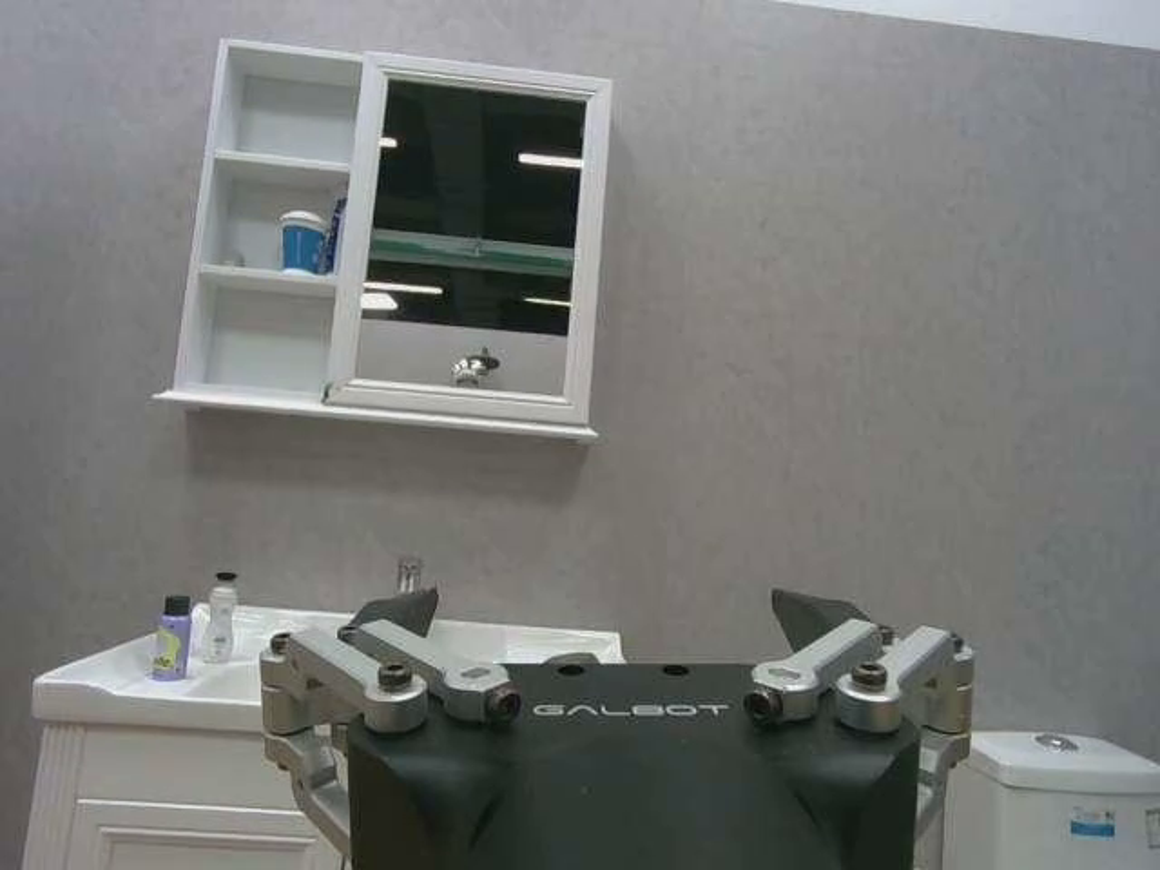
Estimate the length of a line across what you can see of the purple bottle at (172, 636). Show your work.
True size ≈ 12.3 cm
Edges: (167, 679), (178, 595)
Size in the image = √((178 - 167)² + (679 - 595)²) = 85 px
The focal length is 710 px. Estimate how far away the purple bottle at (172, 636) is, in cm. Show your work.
Depth = focal length · true size / size in the image = 710 · 12.3 / 85 = 102.7 cm
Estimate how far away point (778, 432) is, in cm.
141.8
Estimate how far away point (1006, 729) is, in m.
1.409
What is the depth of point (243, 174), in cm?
134.5
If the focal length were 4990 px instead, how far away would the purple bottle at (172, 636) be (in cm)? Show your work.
Depth = focal length · true size / size in the image = 4990 · 12.3 / 85 = 722.1 cm
